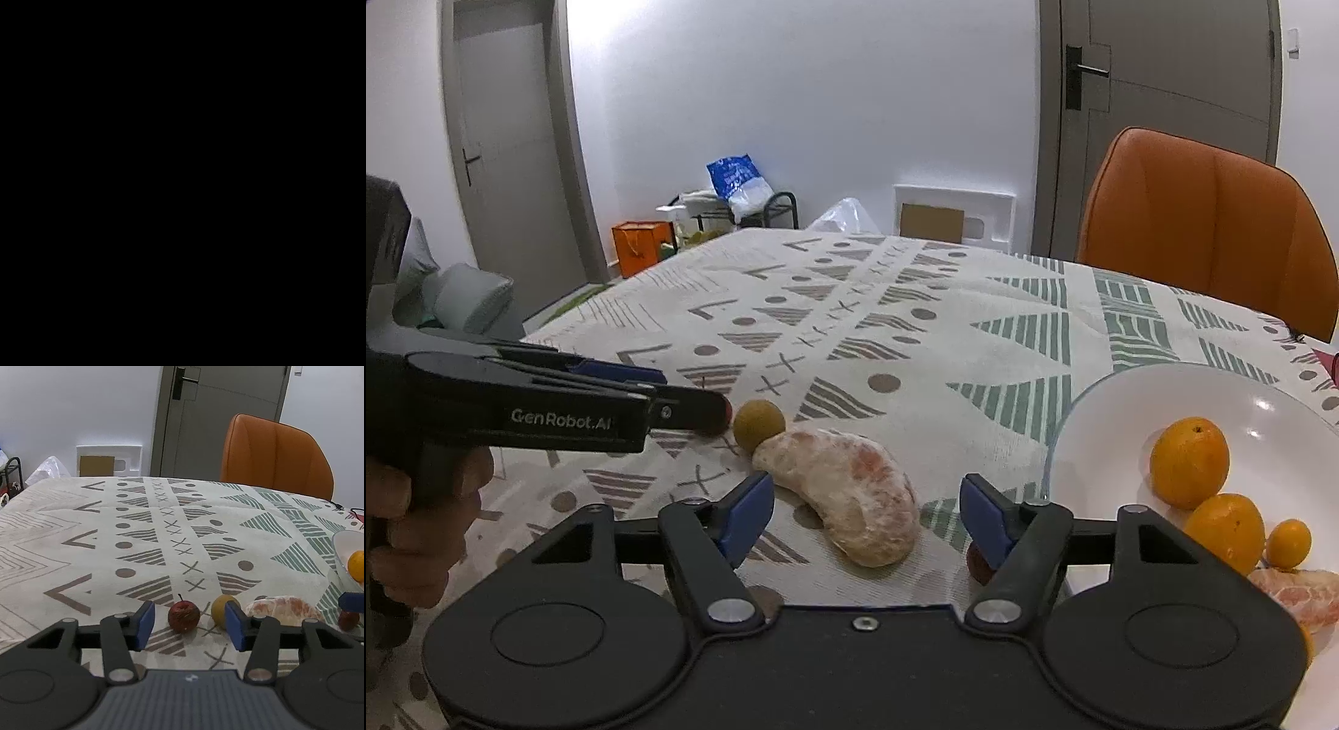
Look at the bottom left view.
Find the depth of the red apple at (184, 616). In centimeters, please. Round it. Leave out the unit.
=> 18
Please check if the red apple at (184, 616)'s width goes beyond 5.7 cm.
=> nope
